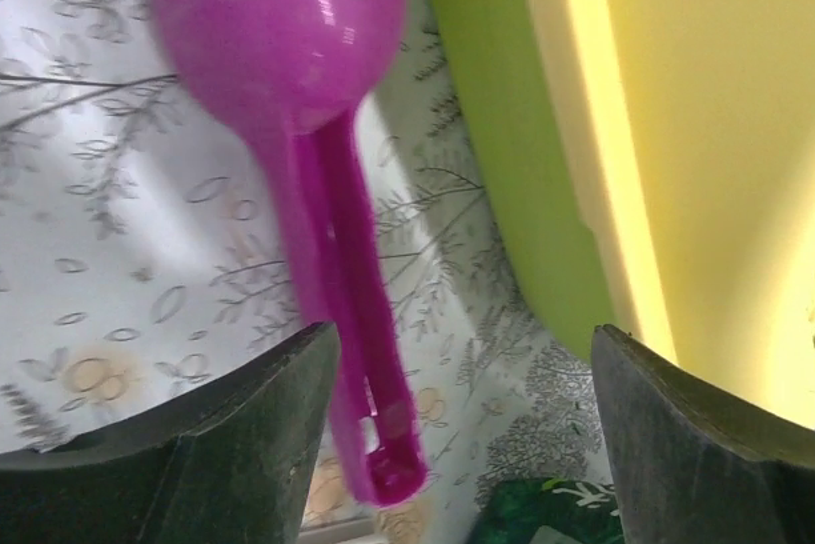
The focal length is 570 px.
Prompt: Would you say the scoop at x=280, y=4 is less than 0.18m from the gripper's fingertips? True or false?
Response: true

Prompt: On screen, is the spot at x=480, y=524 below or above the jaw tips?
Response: below

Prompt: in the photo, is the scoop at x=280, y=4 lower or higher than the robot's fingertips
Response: higher

